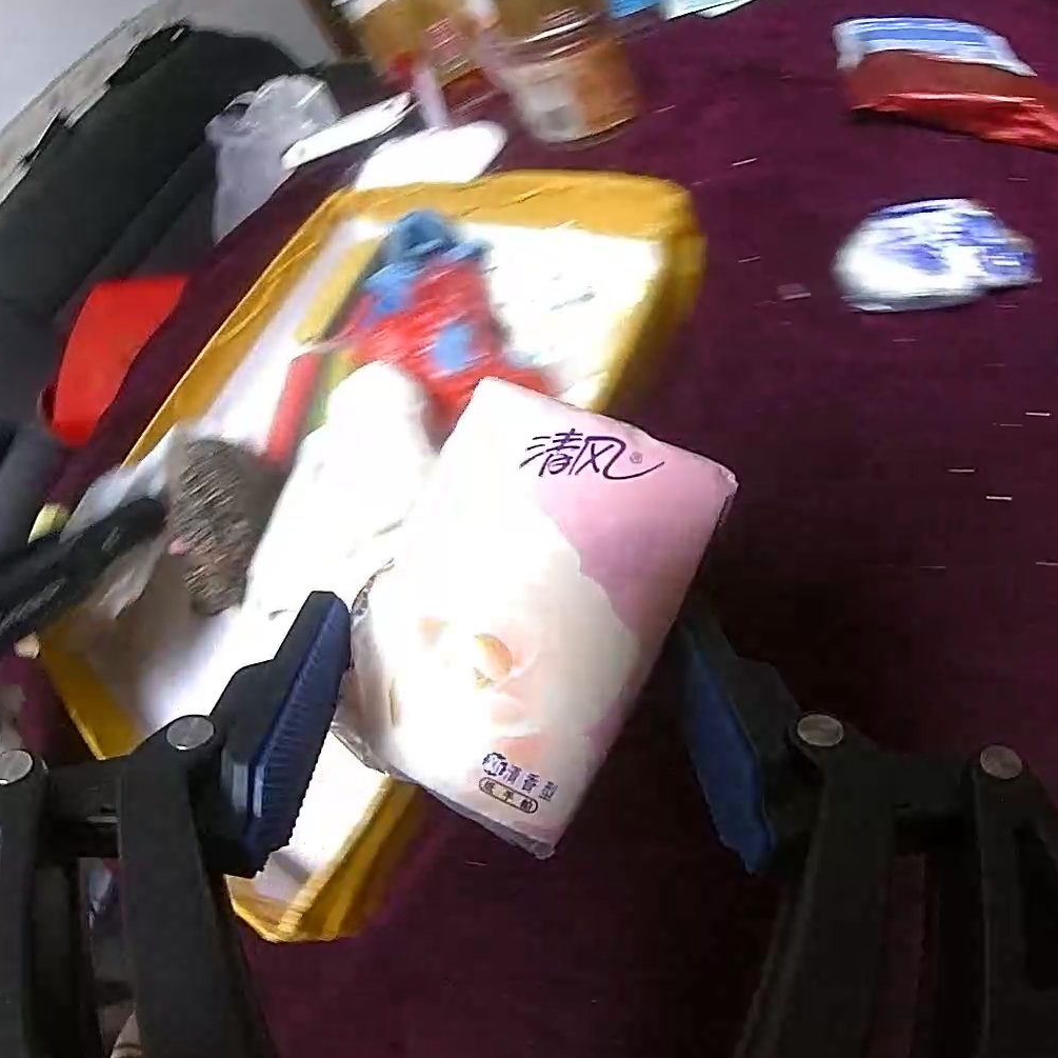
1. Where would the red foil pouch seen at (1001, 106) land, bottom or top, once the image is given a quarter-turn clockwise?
bottom
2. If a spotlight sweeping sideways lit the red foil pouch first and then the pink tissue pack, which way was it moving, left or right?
left
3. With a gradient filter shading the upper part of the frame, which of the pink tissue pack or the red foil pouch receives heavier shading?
the red foil pouch
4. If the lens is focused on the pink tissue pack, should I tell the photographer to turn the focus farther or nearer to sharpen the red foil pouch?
farther
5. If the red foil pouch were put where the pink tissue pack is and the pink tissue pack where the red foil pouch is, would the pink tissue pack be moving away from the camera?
yes
